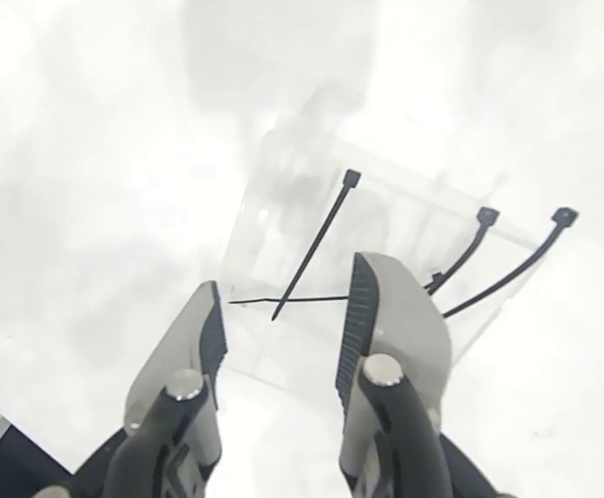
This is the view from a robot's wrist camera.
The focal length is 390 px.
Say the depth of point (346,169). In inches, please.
6.3 inches
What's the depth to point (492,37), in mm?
139 millimetres
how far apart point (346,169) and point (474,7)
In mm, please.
64 millimetres
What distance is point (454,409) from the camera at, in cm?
19.6 centimetres
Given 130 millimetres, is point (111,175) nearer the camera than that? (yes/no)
no
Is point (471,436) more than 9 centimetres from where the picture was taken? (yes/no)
yes
